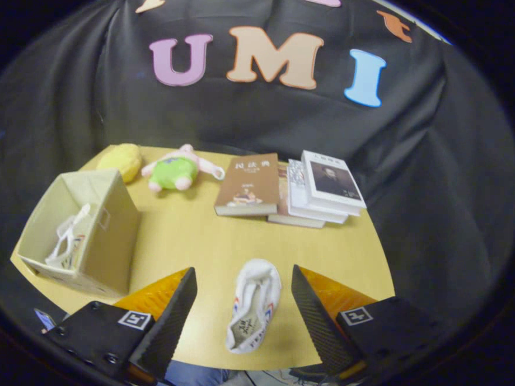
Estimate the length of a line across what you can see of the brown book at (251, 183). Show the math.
True span ≈ 16.3 cm
Opposite edges: (221, 185), (277, 183)
Apparent span = √((277 - 221)² + (185 - 183)²) = 56 px
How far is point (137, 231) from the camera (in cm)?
43.1
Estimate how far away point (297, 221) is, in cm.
49.2
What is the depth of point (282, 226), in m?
0.50
